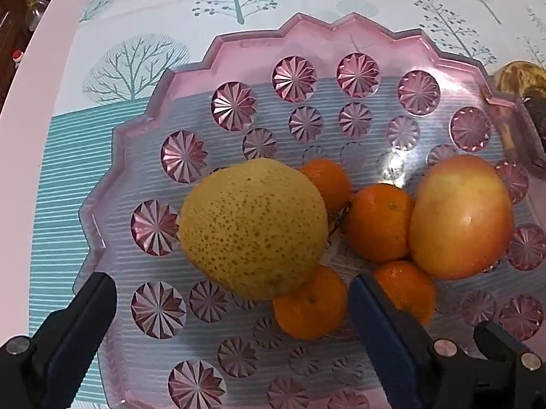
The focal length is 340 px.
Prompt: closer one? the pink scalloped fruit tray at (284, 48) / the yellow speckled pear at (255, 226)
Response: the yellow speckled pear

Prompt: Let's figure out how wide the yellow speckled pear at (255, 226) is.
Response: about 2.4 inches

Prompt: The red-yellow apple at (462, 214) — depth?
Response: about 4.9 inches

